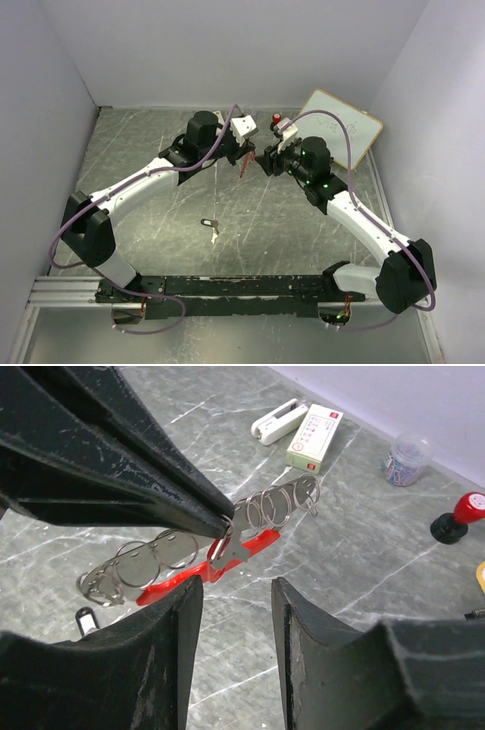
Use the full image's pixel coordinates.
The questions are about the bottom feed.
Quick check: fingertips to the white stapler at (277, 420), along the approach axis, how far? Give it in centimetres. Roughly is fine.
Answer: 39 cm
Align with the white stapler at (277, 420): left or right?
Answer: right
